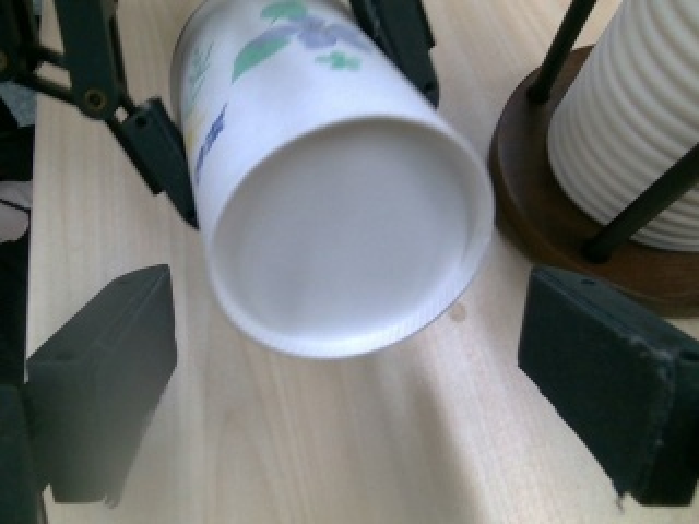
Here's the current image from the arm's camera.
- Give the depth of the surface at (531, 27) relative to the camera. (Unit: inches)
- 8.3 in
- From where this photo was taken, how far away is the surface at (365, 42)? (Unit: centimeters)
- 10.0 cm
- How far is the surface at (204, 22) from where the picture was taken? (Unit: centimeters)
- 11.9 cm
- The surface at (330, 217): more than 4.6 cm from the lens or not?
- Yes
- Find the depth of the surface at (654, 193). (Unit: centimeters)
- 12.2 cm
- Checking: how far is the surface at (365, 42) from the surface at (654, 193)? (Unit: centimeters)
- 7.9 cm
